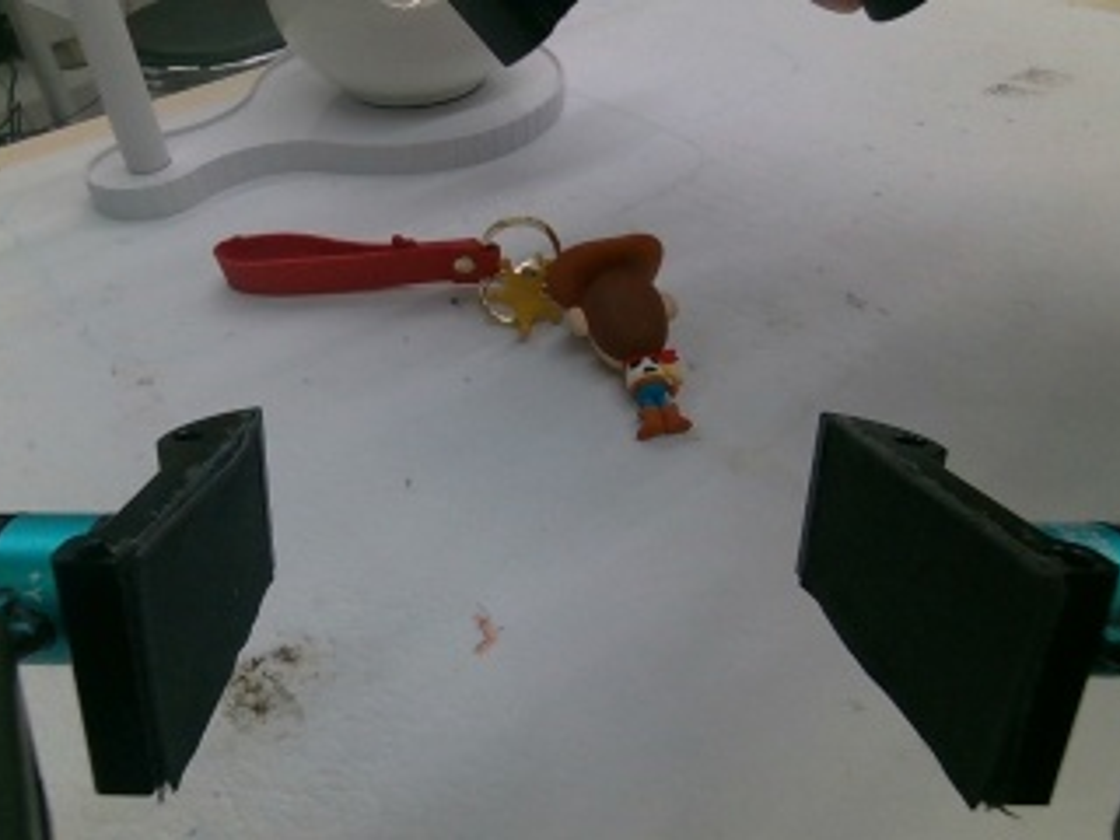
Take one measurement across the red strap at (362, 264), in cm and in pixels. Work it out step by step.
Actual size ≈ 10.4 cm
Edges: (222, 264), (498, 264)
Apparent size = 498 − 222 = 276 px
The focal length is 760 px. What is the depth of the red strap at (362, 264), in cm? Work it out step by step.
Distance from the camera = focal length × actual size ÷ apparent size = 760 × 10.4 ÷ 276 = 28.6 cm
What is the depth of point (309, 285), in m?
0.29
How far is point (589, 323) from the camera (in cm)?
25.0
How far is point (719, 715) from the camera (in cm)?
17.2
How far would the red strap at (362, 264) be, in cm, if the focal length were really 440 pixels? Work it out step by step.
Distance from the camera = focal length × actual size ÷ apparent size = 440 × 10.4 ÷ 276 = 16.6 cm
